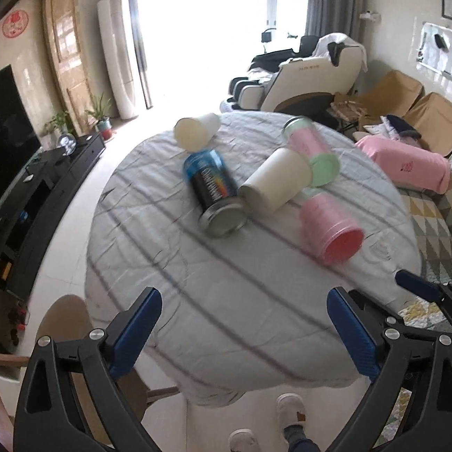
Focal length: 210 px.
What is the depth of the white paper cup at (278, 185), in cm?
28.0
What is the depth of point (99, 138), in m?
1.54
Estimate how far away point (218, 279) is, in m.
0.23
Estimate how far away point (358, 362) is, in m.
0.07
